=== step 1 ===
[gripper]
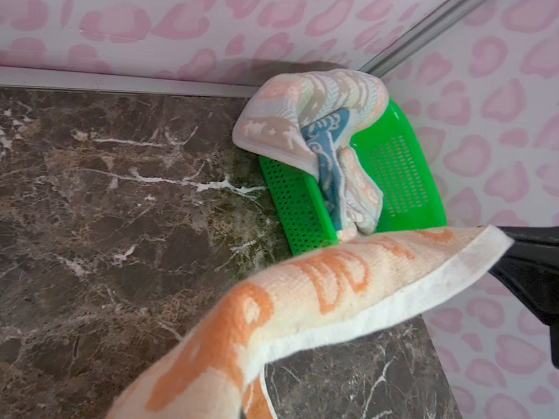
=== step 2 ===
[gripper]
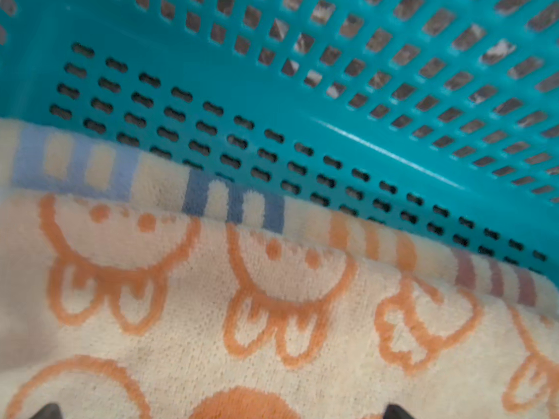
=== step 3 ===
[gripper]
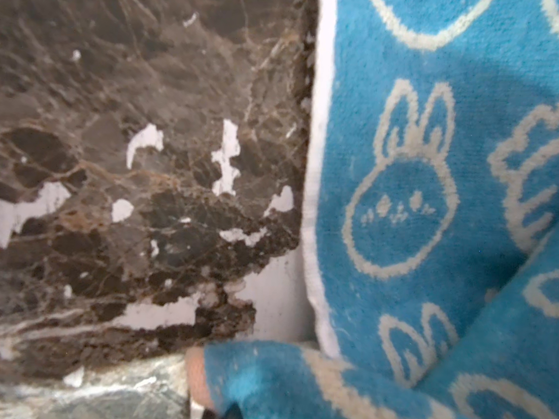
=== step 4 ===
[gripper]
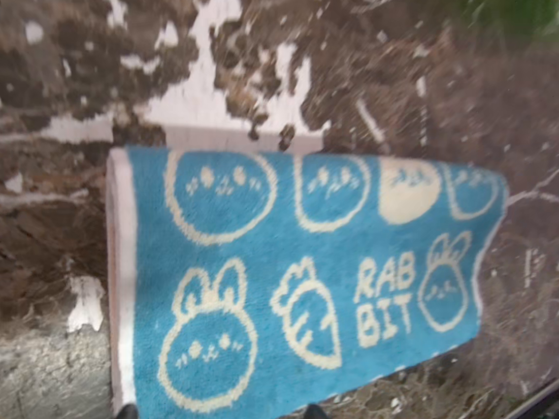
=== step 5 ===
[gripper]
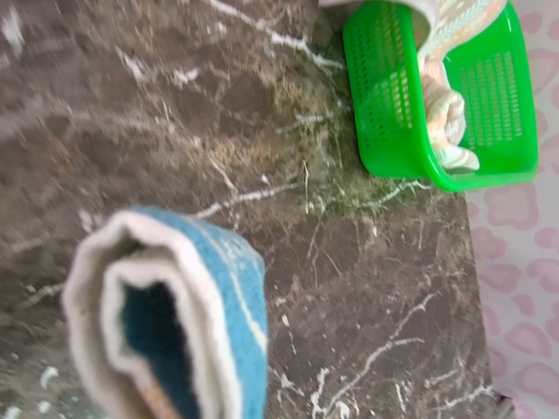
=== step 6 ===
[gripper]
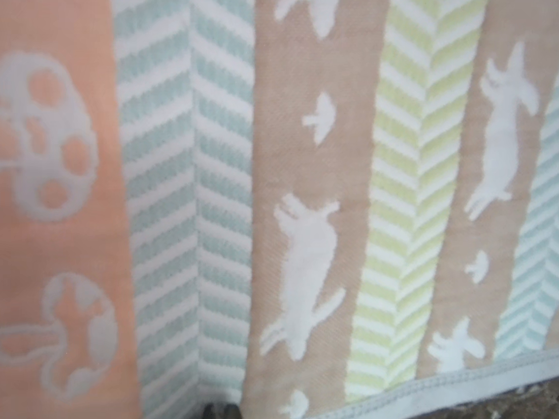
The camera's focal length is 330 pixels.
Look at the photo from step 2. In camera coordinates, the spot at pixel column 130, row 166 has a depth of 110 millimetres.
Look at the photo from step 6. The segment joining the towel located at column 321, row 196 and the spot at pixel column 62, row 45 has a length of 69 millimetres.
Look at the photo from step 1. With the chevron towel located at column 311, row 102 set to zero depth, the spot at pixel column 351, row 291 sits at -349 millimetres.
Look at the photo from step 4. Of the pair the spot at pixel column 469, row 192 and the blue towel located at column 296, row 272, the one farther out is the spot at pixel column 469, row 192.
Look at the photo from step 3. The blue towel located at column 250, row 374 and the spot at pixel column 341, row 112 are 79 millimetres apart.
